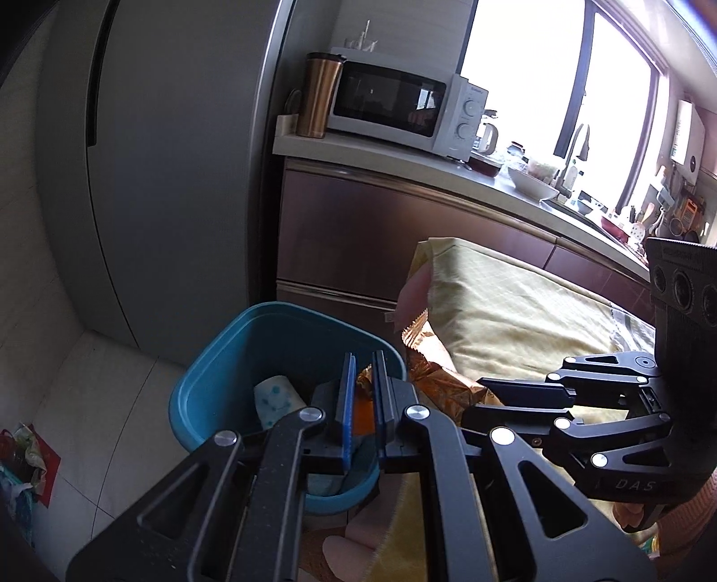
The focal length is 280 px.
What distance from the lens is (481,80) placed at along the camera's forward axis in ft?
2.85

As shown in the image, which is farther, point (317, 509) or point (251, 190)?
point (251, 190)

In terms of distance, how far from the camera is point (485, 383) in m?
0.13

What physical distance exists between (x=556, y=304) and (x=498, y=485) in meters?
0.40

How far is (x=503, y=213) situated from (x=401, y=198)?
0.816 feet

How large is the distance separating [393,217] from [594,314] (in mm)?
463

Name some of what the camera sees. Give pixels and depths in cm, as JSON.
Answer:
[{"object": "dotted paper cup", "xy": [276, 399], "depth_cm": 31.7}]

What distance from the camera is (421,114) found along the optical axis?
596 millimetres

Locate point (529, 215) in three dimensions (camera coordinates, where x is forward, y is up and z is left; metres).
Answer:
(0.566, 0.182, -0.407)

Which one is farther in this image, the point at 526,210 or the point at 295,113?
the point at 526,210

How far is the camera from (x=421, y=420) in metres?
0.07

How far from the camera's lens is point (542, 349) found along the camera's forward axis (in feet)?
0.84

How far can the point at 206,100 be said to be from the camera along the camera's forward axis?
1.150ft

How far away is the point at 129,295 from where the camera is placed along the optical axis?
62.2 centimetres

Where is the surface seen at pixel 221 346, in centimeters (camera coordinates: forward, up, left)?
(24.3, -5.5, 13.7)

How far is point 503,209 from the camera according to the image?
1.863ft

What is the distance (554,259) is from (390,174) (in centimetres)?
51.3

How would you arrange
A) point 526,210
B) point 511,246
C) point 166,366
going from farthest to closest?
point 166,366, point 511,246, point 526,210
